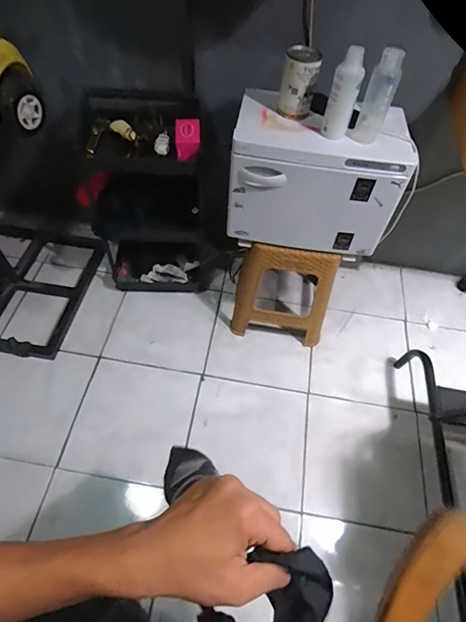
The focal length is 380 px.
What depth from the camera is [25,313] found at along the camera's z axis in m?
1.524

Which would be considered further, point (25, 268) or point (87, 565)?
point (25, 268)

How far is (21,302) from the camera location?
1.554 metres

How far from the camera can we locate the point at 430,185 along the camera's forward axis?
143.4cm

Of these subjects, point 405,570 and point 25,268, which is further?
point 25,268

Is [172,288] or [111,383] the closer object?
[111,383]

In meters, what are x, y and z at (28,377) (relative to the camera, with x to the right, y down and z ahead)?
(-0.742, 0.240, 1.379)

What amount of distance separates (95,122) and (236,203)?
1.765 ft

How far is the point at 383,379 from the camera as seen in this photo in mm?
1468

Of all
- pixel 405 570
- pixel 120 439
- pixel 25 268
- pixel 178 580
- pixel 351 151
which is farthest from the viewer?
pixel 25 268

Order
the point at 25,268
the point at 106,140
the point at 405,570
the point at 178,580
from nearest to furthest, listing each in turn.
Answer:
the point at 178,580
the point at 405,570
the point at 106,140
the point at 25,268

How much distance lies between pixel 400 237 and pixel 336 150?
834 mm

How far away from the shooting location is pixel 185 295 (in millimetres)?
1543

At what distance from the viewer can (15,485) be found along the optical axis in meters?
1.213

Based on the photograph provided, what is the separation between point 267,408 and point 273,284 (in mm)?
574

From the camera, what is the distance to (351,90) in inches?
34.45

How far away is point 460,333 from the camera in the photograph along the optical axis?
1587 mm

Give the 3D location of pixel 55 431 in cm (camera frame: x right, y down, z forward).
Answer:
(-60.5, 41.3, 129.8)

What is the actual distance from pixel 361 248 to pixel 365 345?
1.813 feet

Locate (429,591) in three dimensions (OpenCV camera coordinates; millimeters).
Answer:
(164, 234, 318)

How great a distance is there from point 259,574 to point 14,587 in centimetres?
16.8

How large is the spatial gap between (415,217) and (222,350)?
0.950m

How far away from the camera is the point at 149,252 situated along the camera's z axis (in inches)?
58.15
